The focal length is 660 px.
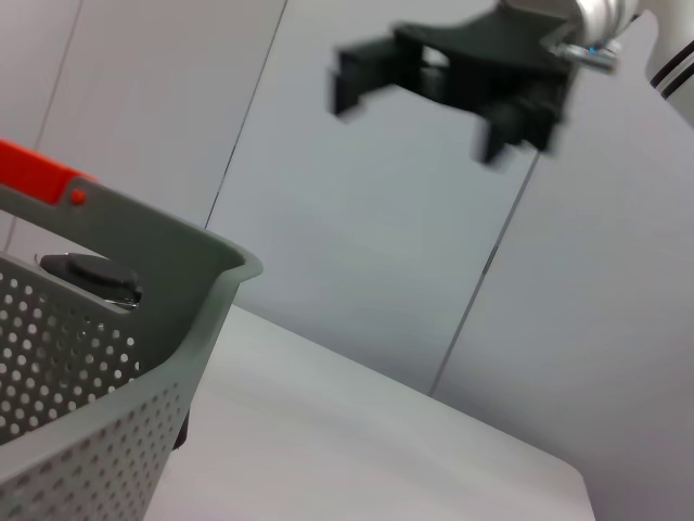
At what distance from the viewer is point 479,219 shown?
2.887 ft

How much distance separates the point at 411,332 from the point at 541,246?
0.21 meters

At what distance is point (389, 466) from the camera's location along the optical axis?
623mm

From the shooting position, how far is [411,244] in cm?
90.1

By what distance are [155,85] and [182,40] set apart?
6.8 centimetres

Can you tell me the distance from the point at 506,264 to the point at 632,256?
0.15 metres

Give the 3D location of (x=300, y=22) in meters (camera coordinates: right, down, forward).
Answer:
(-0.053, -0.328, 0.900)

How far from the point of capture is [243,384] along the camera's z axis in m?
0.67

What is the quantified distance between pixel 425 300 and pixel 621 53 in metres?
0.39

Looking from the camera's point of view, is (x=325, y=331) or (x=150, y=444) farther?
(x=325, y=331)

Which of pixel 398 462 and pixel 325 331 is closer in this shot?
pixel 398 462

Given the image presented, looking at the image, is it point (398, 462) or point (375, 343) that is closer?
point (398, 462)

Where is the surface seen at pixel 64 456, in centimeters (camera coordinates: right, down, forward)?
(-8.5, 6.0, 20.7)

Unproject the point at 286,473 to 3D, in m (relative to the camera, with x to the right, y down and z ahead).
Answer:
(-0.043, 0.169, 0.536)

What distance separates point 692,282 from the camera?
2.729 feet

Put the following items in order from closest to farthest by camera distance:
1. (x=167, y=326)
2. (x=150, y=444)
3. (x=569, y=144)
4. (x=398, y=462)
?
1. (x=150, y=444)
2. (x=167, y=326)
3. (x=398, y=462)
4. (x=569, y=144)

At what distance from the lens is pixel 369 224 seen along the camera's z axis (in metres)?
0.91

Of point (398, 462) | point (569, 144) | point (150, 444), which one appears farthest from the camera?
point (569, 144)

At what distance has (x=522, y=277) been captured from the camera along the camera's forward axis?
2.873 feet

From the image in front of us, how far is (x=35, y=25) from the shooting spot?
1.675 feet

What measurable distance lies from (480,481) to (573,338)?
28.4 cm

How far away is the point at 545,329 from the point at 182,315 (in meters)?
0.63

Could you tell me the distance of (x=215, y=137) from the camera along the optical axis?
917 mm
